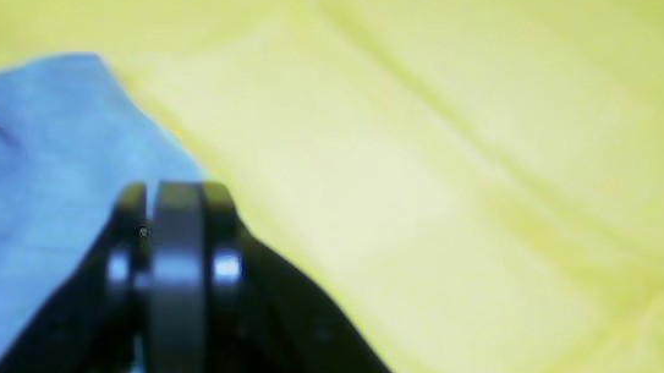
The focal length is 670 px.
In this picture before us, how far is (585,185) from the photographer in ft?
1.172

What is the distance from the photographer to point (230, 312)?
0.090m

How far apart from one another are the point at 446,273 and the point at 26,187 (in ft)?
0.632

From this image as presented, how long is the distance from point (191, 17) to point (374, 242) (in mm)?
151

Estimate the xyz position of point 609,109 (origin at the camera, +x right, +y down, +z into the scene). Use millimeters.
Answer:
(136, -37, 385)

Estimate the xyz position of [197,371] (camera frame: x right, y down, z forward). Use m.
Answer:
(-0.018, 0.025, 0.089)

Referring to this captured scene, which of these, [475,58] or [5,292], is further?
[475,58]

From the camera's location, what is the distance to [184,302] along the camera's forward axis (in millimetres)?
88

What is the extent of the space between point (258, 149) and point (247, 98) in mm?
30

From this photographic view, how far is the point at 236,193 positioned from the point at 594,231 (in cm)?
16.8

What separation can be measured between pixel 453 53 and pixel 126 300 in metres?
0.315

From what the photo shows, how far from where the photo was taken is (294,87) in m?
0.345

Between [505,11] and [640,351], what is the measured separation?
190 millimetres

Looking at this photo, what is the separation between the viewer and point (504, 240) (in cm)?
33.1

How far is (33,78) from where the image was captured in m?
0.306

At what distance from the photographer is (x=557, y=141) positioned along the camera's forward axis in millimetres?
367

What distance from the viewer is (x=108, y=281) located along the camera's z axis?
0.086 metres

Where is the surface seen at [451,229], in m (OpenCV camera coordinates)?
(0.053, 0.021, 0.327)

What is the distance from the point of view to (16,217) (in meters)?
0.275
